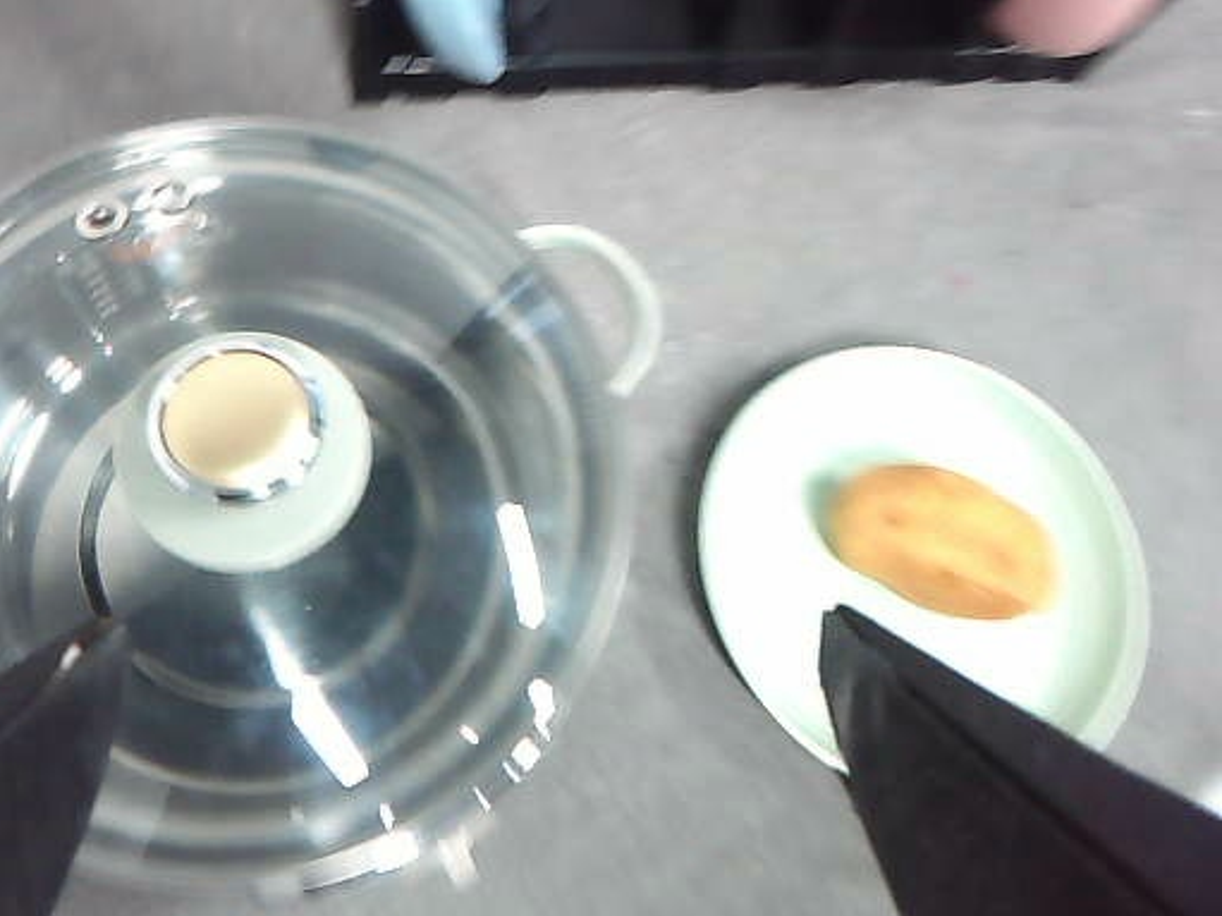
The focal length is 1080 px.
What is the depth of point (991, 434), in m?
0.536
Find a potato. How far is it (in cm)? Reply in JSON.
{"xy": [921, 529], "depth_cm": 45.8}
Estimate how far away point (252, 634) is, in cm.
42.4
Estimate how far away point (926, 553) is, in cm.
45.6
